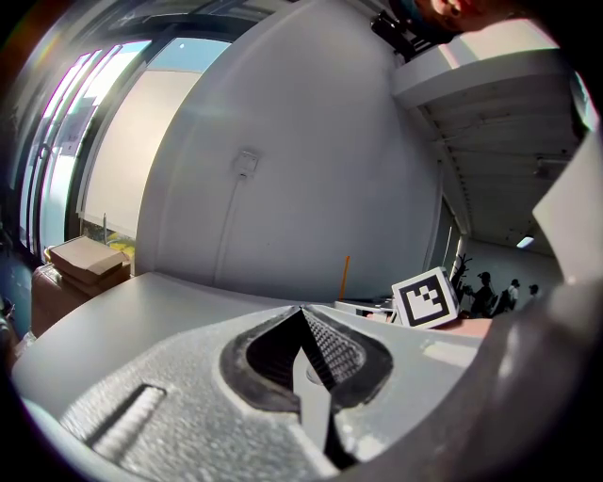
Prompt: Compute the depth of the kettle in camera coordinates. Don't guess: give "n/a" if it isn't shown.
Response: n/a

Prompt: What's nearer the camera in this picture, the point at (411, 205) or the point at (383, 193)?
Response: The point at (383, 193).

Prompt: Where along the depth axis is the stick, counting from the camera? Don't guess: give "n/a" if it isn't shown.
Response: About 80.4 cm.

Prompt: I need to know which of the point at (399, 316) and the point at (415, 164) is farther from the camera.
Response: The point at (415, 164).

